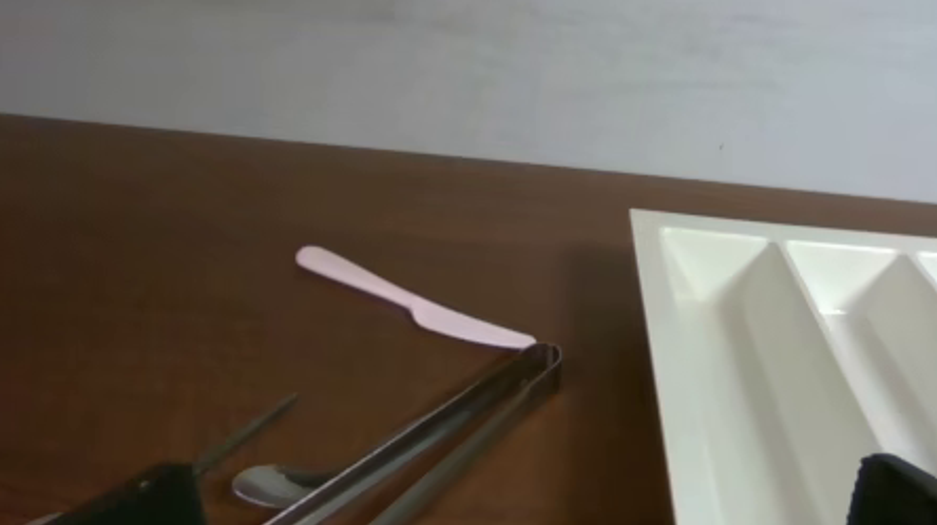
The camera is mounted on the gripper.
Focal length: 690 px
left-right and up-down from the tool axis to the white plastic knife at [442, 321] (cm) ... left by 5.4 and down by 14.4
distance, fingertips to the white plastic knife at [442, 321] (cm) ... 31.6
